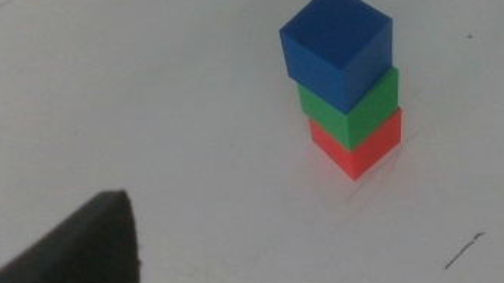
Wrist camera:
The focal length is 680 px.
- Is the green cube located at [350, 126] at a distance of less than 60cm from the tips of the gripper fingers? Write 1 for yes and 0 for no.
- 1
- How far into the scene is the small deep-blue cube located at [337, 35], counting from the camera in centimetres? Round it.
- 42cm from the camera.
